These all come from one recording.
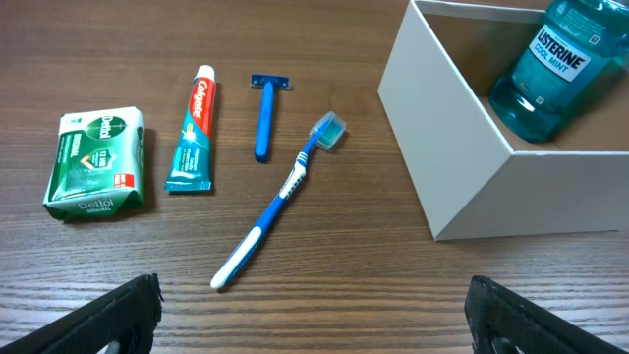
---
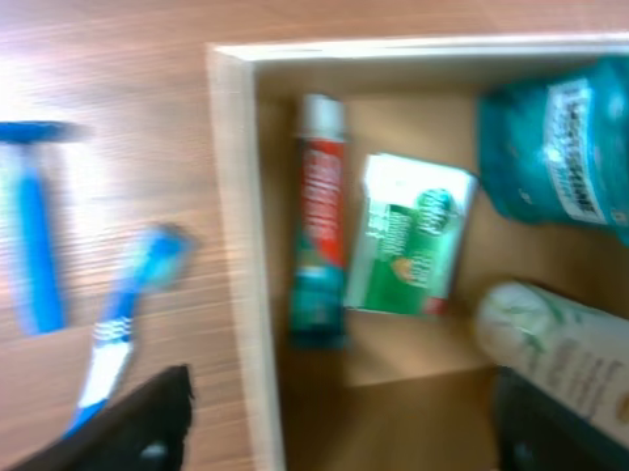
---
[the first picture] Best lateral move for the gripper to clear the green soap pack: right.
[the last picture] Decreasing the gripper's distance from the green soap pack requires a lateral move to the right.
